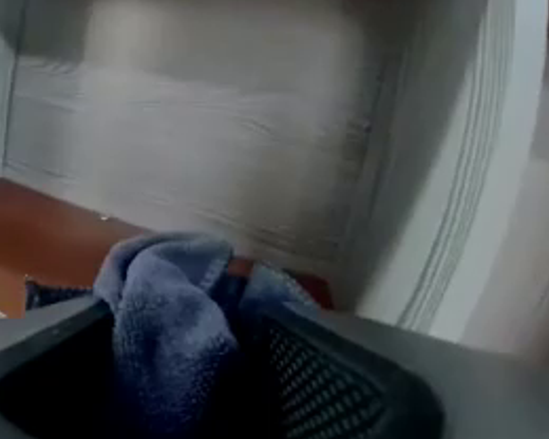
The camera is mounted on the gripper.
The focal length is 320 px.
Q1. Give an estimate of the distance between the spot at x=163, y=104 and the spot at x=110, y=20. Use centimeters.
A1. 8.2 centimetres

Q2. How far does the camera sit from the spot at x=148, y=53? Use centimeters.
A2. 19.5 centimetres

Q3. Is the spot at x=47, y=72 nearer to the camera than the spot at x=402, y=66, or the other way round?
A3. the spot at x=402, y=66

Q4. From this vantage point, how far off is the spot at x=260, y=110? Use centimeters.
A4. 20.5 centimetres

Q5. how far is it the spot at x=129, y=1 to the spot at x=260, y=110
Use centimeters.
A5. 13.1 centimetres

